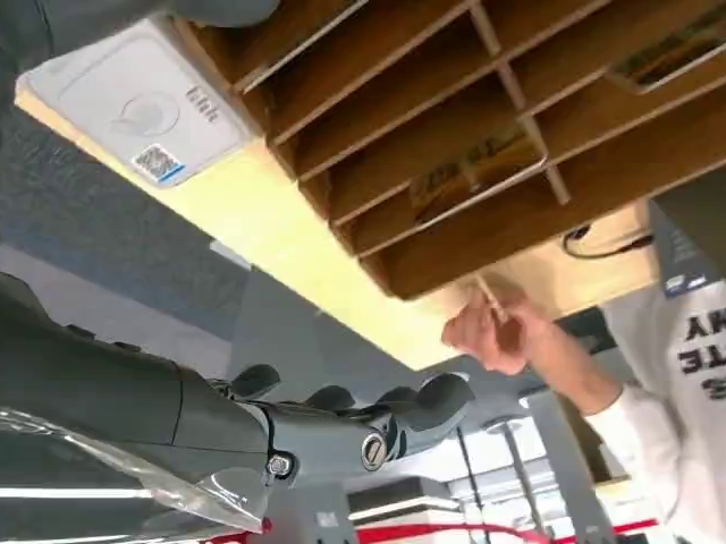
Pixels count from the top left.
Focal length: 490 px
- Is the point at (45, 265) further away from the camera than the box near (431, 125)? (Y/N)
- Y
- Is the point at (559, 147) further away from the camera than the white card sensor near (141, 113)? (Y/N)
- N
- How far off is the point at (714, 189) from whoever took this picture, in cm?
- Maybe 39.9 centimetres.
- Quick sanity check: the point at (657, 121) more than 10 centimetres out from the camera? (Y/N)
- Y
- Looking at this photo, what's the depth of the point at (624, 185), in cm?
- It's roughly 22.8 centimetres from the lens.
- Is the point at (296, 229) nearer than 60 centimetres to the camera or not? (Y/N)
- Y
